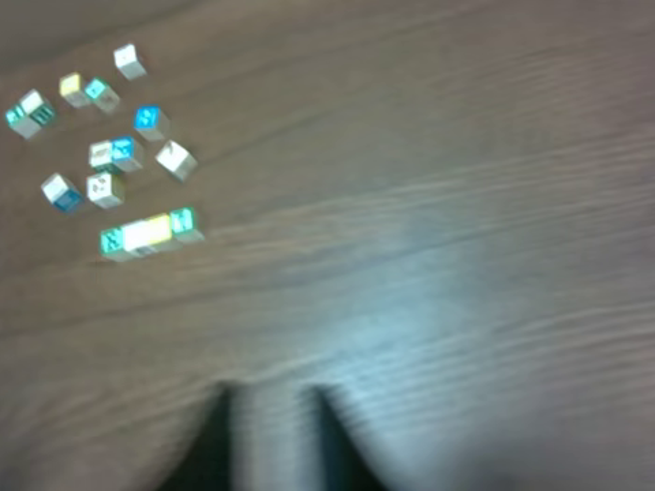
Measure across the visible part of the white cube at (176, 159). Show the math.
True size ≈ 4.4 cm
Opposite edges: (162, 148), (190, 171)
Apparent size = √((190 - 162)² + (171 - 148)²) = 36 px
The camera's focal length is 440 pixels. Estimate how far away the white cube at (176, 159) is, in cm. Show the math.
Distance from the camera = focal length × true size / apparent size = 440 × 4.4 / 36 = 53.8 cm
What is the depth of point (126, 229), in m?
0.52
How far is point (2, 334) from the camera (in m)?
0.55
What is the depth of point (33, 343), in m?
0.53
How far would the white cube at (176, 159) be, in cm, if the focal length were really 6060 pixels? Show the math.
Distance from the camera = focal length × true size / apparent size = 6060 × 4.4 / 36 = 740.7 cm
